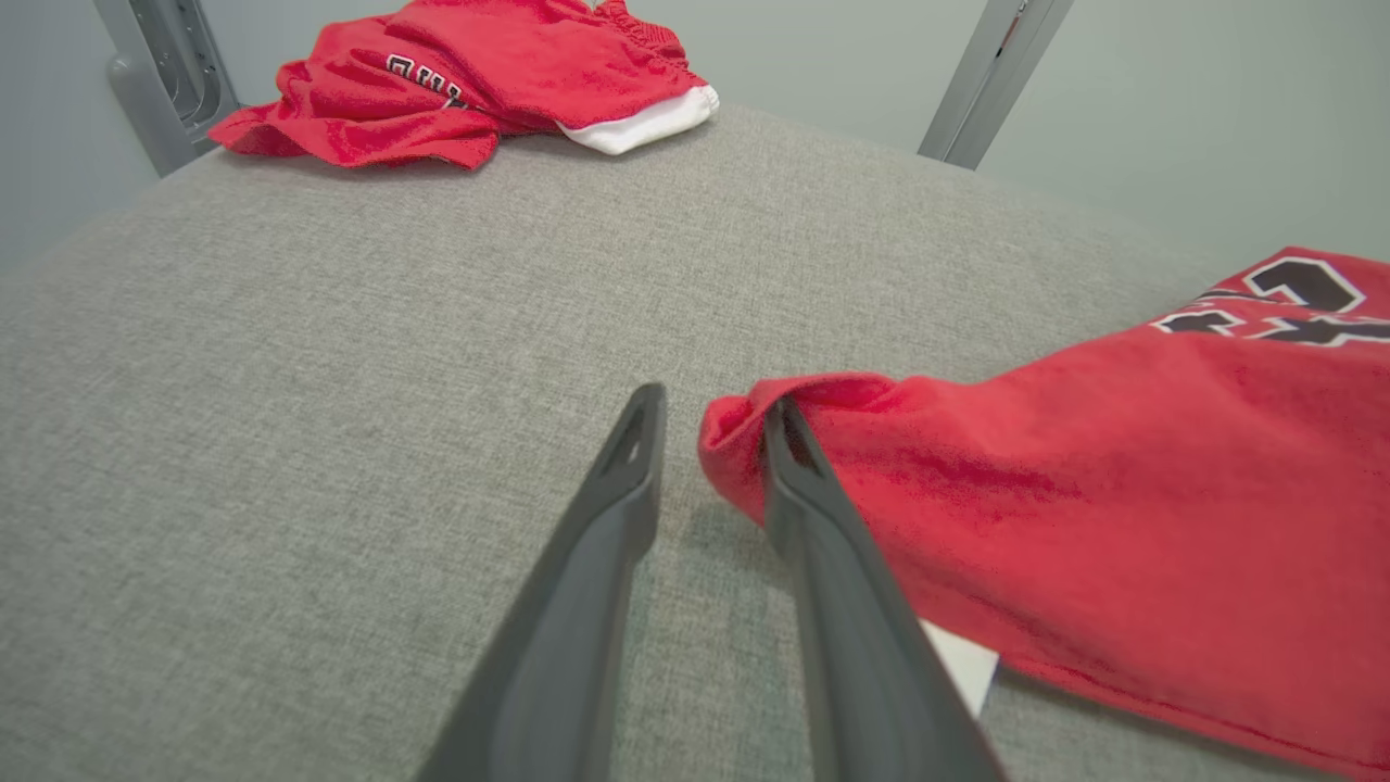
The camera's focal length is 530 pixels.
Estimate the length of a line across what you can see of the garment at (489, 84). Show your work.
Real span: about 20.5 cm
Endpoints: (277, 84), (707, 84)
Span in pixels = 707 - 277 = 430 px
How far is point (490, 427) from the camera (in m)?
0.14
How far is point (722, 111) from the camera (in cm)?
30.6
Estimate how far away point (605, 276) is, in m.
0.18
